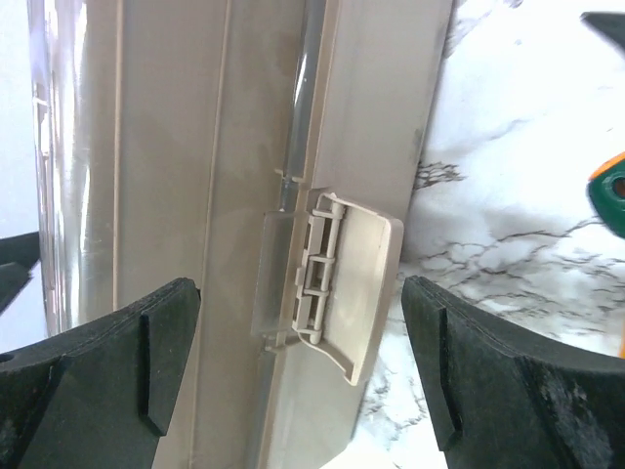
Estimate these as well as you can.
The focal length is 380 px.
> Hey, which is nearer the camera, the surface at 429,298 or the surface at 516,173?
a. the surface at 429,298
b. the surface at 516,173
a
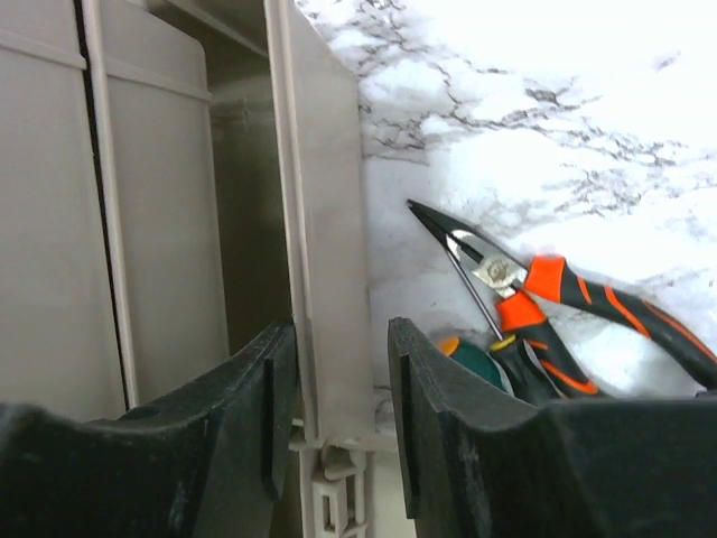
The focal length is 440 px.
> Hey, which is nearer the camera, the surface at 646,372 or the surface at 254,381?
a. the surface at 254,381
b. the surface at 646,372
a
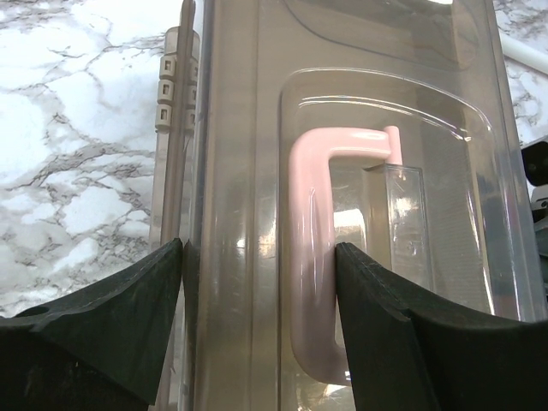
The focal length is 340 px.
> Hey, which is nearer the camera, the surface at 407,387 or the surface at 265,159?
a. the surface at 407,387
b. the surface at 265,159
a
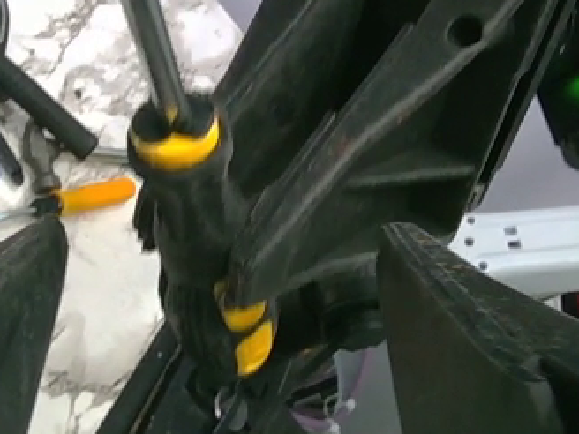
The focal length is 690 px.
> Hey, which is nearer the camera, the surface at 101,424 or the surface at 292,226?
a. the surface at 292,226
b. the surface at 101,424
a
